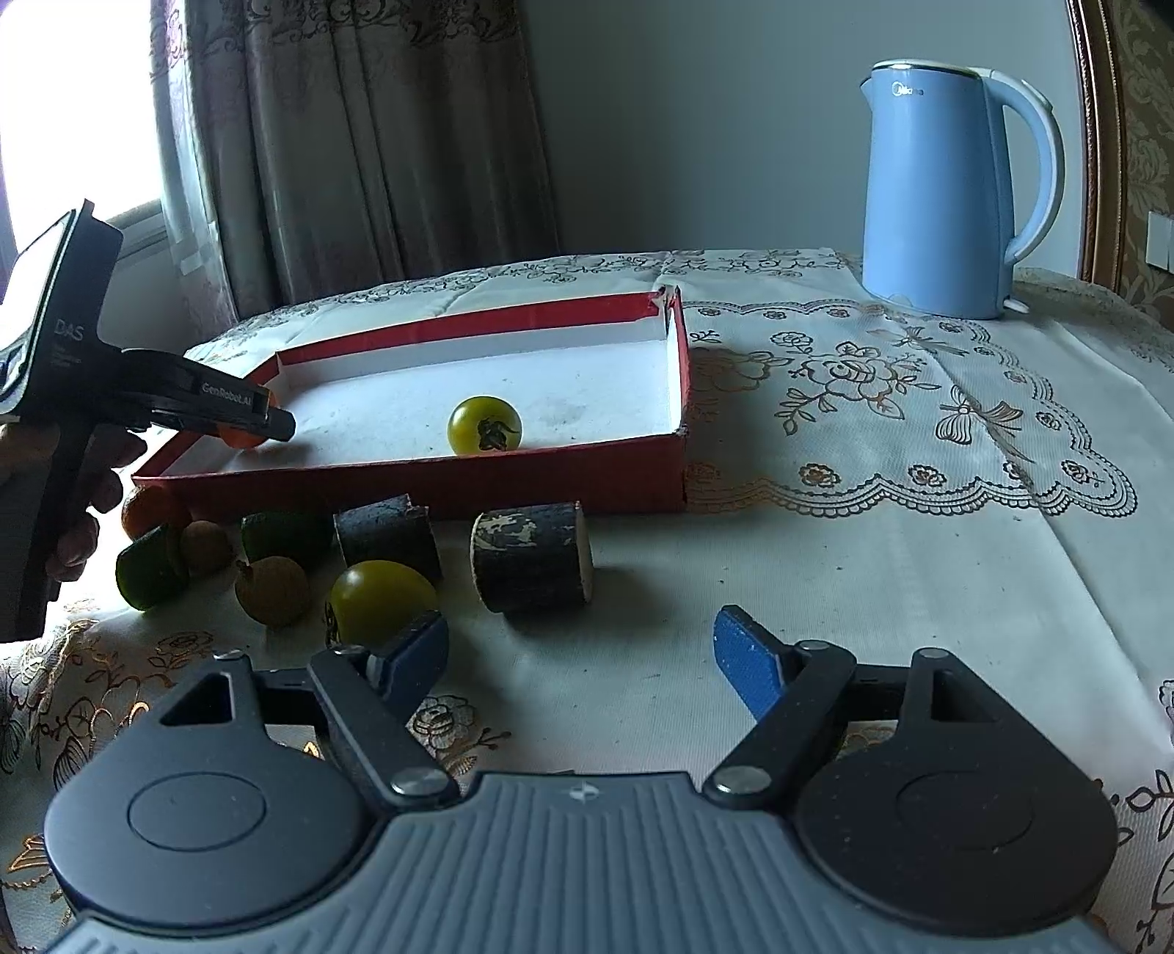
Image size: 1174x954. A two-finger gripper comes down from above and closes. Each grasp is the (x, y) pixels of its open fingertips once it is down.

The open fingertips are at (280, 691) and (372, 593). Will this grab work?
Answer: No

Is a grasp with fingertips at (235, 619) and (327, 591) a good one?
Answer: Yes

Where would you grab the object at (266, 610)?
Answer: [[238, 647], [321, 562]]

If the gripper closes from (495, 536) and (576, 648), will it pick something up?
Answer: Yes

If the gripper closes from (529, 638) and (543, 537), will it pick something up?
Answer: Yes

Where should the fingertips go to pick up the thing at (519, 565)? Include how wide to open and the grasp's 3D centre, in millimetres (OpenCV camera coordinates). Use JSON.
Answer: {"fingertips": [[455, 575], [619, 546]], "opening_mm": 59, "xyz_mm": [-17, 25, 190]}

